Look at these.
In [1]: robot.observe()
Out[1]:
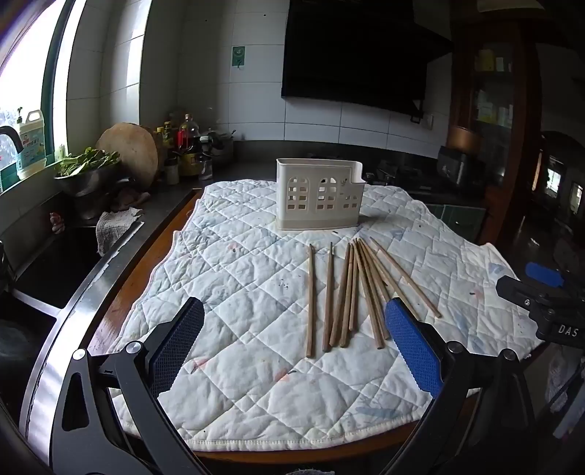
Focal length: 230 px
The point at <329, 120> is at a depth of 47 inches.
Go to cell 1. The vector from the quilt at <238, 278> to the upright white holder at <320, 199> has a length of 9 inches.
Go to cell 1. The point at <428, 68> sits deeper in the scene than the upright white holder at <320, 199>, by 21 inches.
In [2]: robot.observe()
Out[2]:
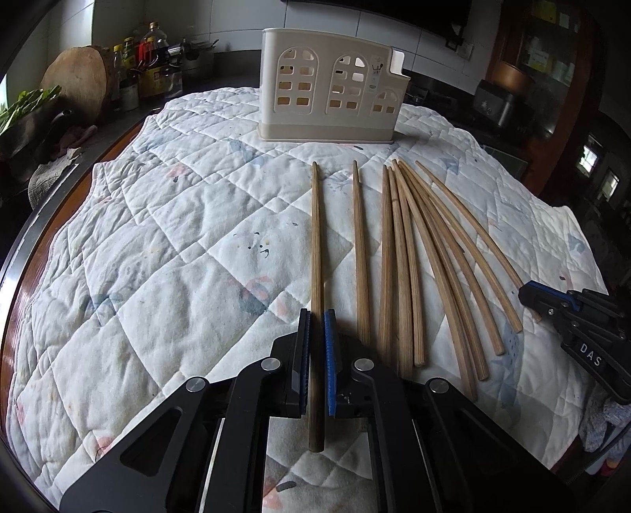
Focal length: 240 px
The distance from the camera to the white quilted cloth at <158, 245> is 6 inches.
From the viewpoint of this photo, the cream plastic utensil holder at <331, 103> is 10 inches away.
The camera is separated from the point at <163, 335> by 4 inches.
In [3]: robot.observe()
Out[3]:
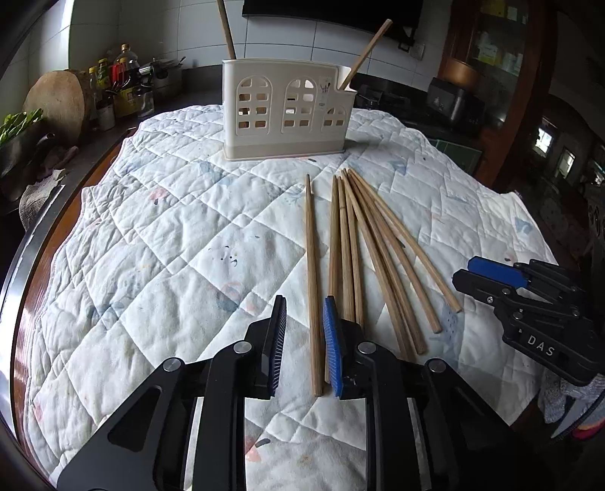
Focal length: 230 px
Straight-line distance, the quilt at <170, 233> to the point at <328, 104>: 10 inches.
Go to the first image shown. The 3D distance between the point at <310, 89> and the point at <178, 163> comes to 31 inches.
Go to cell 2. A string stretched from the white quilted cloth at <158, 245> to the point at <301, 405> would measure 6 inches.
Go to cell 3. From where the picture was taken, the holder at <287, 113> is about 11 inches away.
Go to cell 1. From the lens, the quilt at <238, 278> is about 13 inches away.
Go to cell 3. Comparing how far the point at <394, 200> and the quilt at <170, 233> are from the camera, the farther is the point at <394, 200>.
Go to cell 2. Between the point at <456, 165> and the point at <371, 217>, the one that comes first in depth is the point at <371, 217>.
